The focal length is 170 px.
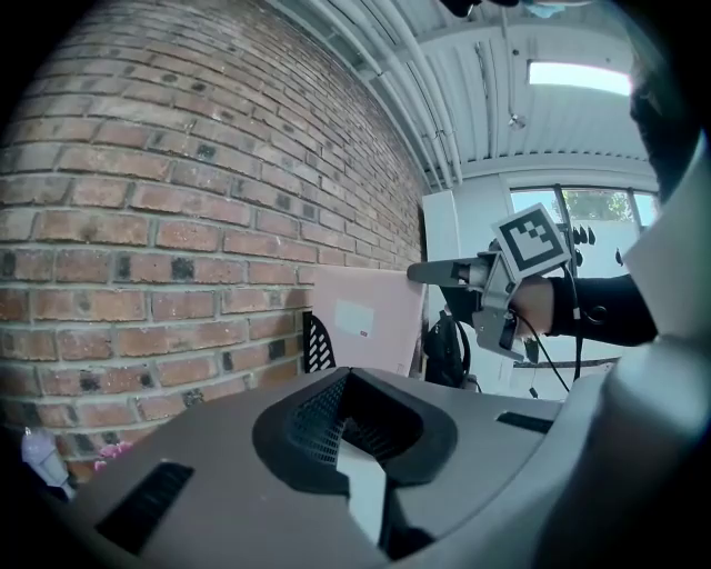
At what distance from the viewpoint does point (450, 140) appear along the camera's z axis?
1.21 m

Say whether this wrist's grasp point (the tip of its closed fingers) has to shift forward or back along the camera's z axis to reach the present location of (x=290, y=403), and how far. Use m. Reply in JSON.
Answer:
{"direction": "back", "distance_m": 0.047}

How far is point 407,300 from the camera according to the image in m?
0.24

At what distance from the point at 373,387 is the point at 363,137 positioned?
1018 mm

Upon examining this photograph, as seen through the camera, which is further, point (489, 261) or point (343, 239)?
point (343, 239)

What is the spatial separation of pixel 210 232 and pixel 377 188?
2.496 ft

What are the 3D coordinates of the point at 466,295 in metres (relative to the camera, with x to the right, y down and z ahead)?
(0.153, 0.014, 0.204)

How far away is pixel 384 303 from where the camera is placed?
0.27 meters

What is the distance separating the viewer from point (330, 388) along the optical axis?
0.08 meters

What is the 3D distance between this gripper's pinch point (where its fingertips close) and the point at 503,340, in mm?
167

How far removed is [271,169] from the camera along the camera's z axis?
337 mm

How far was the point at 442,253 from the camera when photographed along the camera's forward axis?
128.4 centimetres

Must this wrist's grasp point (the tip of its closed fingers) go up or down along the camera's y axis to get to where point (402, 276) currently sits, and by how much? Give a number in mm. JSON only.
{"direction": "up", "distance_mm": 66}

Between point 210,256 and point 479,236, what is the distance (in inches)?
108.37

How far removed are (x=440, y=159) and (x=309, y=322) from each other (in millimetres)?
2169

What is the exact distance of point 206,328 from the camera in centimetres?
23.8

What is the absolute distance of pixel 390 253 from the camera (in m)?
0.87

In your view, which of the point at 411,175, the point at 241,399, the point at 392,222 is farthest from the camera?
the point at 411,175

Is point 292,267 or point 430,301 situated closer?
point 292,267

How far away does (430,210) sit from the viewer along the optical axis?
52.64 inches

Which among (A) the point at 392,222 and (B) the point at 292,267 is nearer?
(B) the point at 292,267

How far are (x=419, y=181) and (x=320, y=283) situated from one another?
1.90 metres

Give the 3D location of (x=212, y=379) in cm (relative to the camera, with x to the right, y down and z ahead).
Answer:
(-26.5, 17.8, 23.4)

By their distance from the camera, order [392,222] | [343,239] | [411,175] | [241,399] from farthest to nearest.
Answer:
[411,175], [392,222], [343,239], [241,399]

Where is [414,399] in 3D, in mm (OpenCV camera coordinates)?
(28, 54, 67)

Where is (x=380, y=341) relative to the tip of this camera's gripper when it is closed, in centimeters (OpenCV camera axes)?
(3.7, 4.2, 16.0)

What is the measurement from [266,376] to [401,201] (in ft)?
3.93
